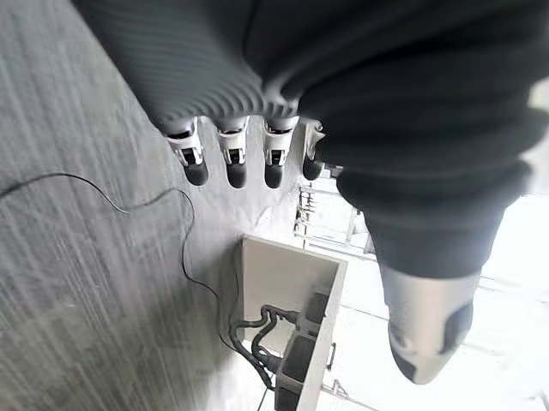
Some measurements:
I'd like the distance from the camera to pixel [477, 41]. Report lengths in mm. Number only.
42
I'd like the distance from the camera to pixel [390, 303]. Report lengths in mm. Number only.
79
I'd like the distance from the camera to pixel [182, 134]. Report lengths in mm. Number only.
129
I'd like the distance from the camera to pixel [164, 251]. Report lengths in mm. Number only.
1079
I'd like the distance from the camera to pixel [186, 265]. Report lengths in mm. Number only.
1239
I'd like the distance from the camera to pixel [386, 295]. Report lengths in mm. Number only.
81
